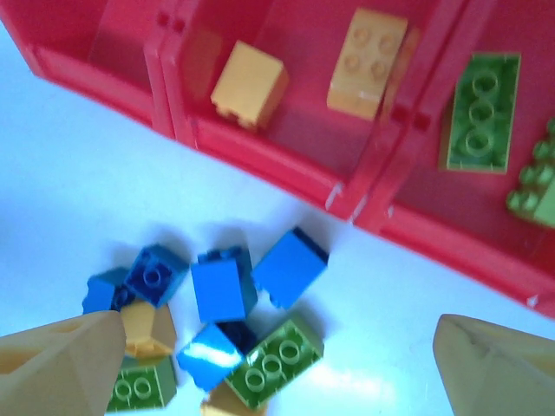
Which direction on screen, down or up, brings the yellow lego near (249,90) to the green lego near (293,347)? Down.
What is the camera-frame offset (left/right, up/down, forward/back) of the green lego near (293,347) relative to the lime green brick near (145,385)? 106mm to the right, 38mm up, 23mm back.
The yellow lego near (249,90) to the right of the gripper? Return a boolean. False
gripper goes 300mm forward, fingertips past the yellow lego near (249,90)? Return a boolean. True
